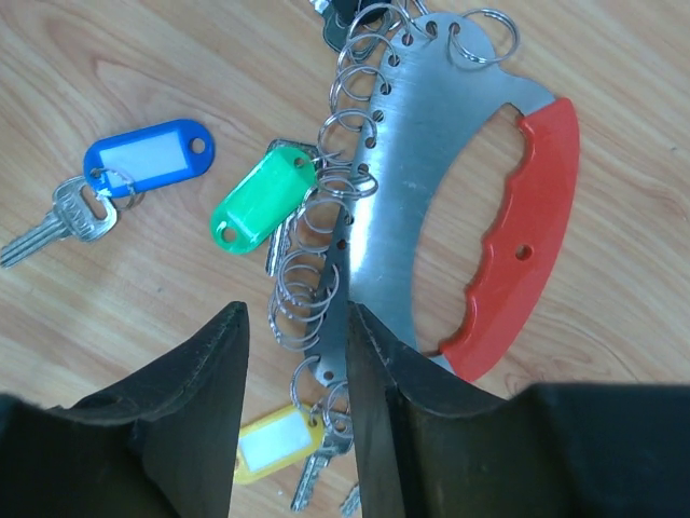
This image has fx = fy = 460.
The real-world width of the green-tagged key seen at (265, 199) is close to 21 mm.
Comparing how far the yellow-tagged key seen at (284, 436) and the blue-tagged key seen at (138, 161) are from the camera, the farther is the yellow-tagged key.
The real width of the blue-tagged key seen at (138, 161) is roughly 22 mm.
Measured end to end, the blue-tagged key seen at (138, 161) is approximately 49 mm.
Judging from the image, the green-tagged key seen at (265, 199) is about 50 mm long.
